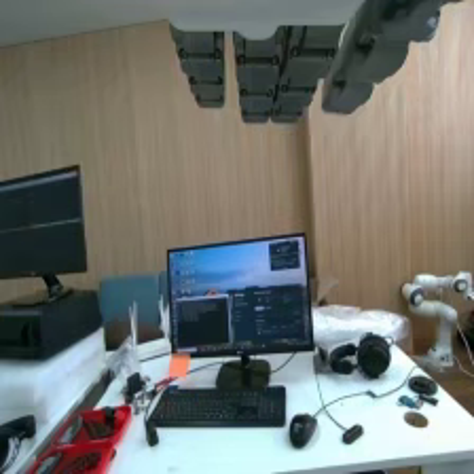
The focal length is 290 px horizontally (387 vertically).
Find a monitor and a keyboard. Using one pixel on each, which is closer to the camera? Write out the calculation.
Monitor: pixel (246, 299), depth ≈ 108.4 cm
Keyboard: pixel (187, 407), depth ≈ 96.1 cm
Depths: 96.1 < 108.4
Closer to the camera: keyboard
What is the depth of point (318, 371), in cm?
108.5
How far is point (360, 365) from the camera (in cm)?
100.9
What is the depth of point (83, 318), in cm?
123.4
